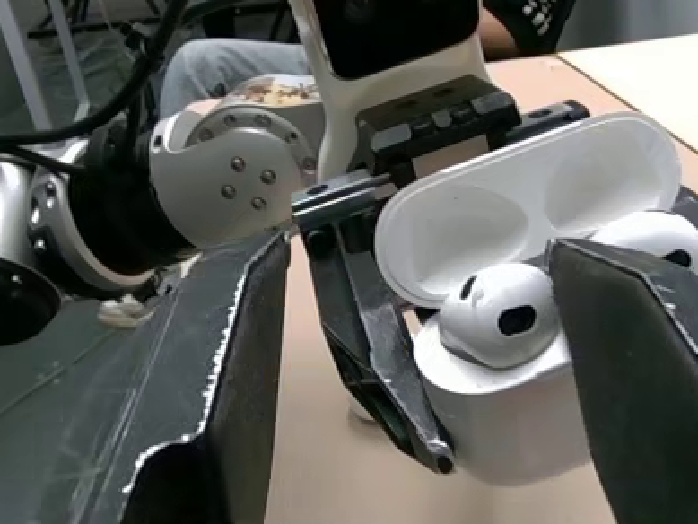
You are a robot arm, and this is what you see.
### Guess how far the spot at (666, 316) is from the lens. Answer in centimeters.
6.9

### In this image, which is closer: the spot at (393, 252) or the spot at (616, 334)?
spot at (616, 334)

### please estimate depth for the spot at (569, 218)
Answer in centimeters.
11.5

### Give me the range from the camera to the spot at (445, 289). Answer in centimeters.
11.4

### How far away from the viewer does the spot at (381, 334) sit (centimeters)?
13.5

